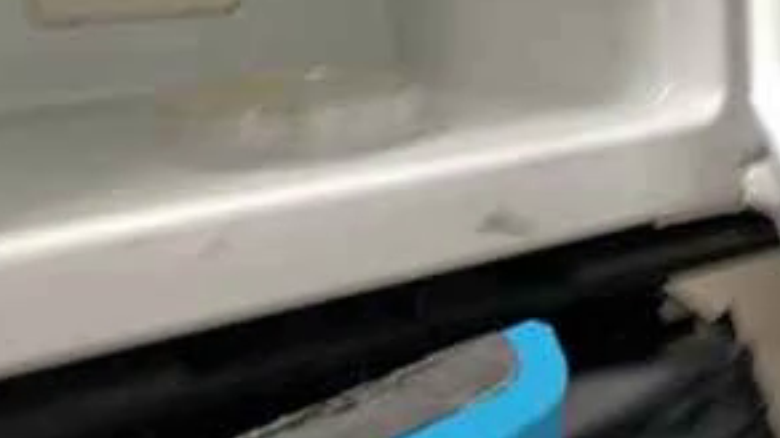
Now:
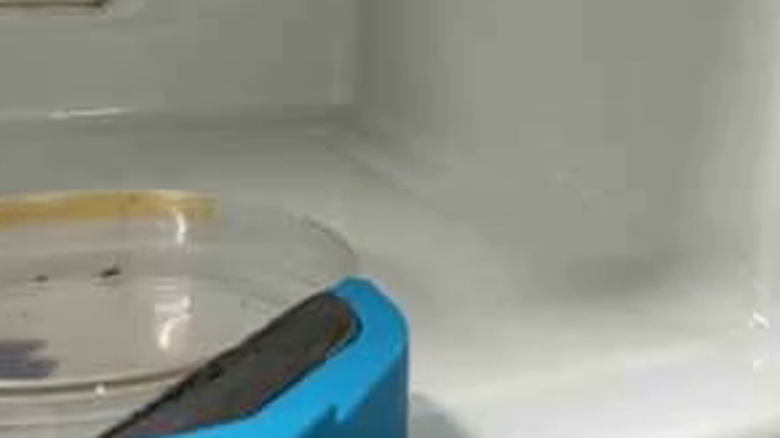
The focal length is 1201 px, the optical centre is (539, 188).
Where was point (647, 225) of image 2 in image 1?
[599, 70]
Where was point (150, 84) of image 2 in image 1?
[267, 59]
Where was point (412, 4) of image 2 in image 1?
out of view
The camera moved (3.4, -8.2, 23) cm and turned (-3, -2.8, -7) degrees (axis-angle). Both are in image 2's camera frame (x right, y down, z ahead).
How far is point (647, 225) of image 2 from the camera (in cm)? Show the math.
Same point in image 1: (599, 70)
Lens distortion: small
With the camera's turn undone = (599, 70) rotated by (3, 2.8, 7) degrees = (676, 18)
Parallax in y = 18 − 225 = -207 px
Pixels from centre = 18 − 188 = -170 px
Depth = (focal length × move down − pixels from centre × move ahead) ÷ parallax = (1201 × (-8.2) − (-170) × 23) ÷ (-207) = (-9848.2 − (-3910)) ÷ (-207) = -5938.2 ÷ (-207) = 28.7 cm
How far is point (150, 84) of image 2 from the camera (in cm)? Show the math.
Same point in image 1: (267, 59)
Lens distortion: small
With the camera's turn undone = (267, 59) rotated by (3, 2.8, 7) degrees = (348, -32)
Parallax in x = 348 − 150 = 198 px
Pixels from centre = 348 − 539 = -191 px
Depth = (focal length × move right − pixels from centre × move ahead) ÷ parallax = (1201 × 3.4 − (-191) × 23) ÷ 198 = (4083.4 − (-4393)) ÷ 198 = 8476.4 ÷ 198 = 42.8 cm
